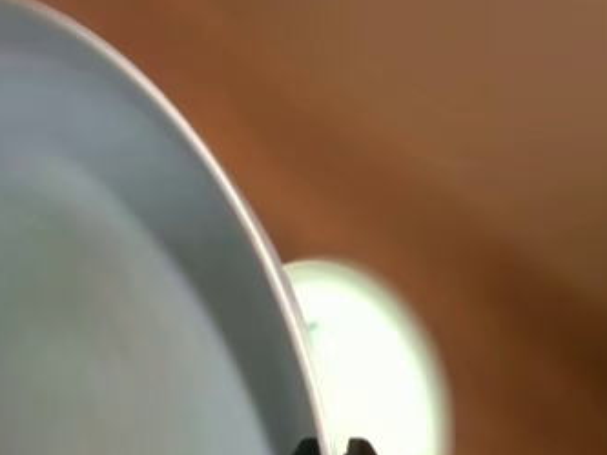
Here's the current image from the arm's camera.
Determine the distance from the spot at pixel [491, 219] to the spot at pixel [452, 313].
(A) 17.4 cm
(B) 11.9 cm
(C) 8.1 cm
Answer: A
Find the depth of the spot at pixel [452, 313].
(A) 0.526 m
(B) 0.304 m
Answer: A
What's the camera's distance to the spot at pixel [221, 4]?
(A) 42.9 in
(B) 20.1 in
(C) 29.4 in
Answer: B
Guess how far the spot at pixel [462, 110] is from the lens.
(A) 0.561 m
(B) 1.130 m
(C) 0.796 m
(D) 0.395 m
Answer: A
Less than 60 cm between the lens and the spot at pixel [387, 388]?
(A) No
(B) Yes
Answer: B
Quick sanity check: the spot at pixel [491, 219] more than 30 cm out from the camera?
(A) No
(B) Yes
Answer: B
